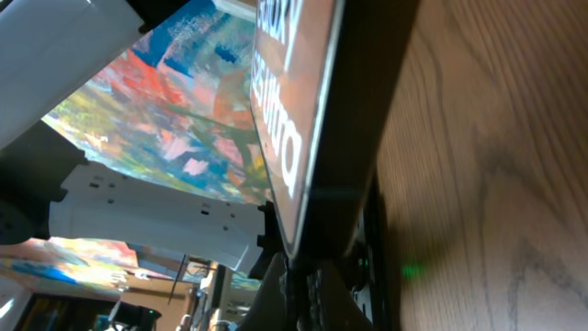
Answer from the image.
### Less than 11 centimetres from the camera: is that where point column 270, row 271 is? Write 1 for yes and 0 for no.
1

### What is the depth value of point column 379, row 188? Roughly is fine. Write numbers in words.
forty-three centimetres

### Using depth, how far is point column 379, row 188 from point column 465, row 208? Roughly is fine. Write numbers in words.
fifteen centimetres

